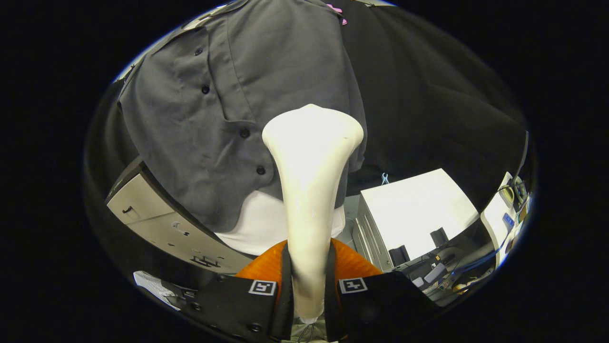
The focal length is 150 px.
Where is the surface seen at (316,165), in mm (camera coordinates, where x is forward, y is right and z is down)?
(127, 6, -8)

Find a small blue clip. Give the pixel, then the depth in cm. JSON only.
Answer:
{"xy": [384, 179], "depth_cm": 134.7}

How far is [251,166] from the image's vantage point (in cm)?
24.8

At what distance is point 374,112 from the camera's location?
0.90m

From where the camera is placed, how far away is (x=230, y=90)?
0.570ft

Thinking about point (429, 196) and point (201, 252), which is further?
point (429, 196)

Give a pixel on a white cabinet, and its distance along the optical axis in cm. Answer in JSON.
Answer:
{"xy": [414, 209], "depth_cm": 55.7}

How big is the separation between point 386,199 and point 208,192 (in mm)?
675

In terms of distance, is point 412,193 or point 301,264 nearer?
point 301,264

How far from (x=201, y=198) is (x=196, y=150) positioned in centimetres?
11.8

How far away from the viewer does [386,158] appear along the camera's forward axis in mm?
1181

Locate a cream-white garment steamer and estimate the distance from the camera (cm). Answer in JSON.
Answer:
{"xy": [310, 190], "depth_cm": 12.3}

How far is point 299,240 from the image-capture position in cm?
11.5

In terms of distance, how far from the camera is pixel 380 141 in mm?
1063

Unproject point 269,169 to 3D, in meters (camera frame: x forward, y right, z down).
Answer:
(0.252, -0.067, -0.009)

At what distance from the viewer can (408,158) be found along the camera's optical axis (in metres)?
1.12

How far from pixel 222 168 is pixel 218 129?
0.265ft

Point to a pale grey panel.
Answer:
[162, 224]

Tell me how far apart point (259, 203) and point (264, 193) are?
1.34 inches

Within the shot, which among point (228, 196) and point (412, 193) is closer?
point (228, 196)

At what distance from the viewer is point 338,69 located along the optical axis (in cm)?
18.5

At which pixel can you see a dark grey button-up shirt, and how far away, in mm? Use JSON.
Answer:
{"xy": [247, 81], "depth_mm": 175}
